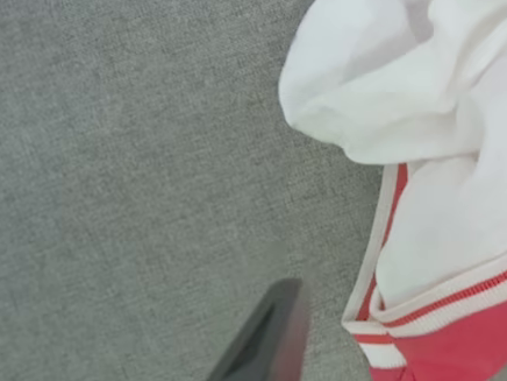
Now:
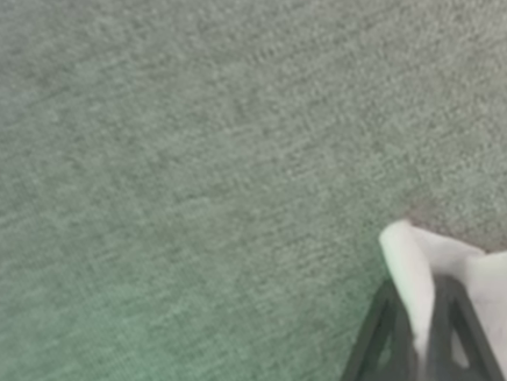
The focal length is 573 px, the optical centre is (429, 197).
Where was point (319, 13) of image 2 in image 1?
out of view
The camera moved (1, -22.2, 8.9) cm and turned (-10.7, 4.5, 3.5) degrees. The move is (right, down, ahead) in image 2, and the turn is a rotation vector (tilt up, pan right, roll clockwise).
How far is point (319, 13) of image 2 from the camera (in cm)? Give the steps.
In image 1: out of view, so can't triangulate
Depth ≈ 10.0 cm
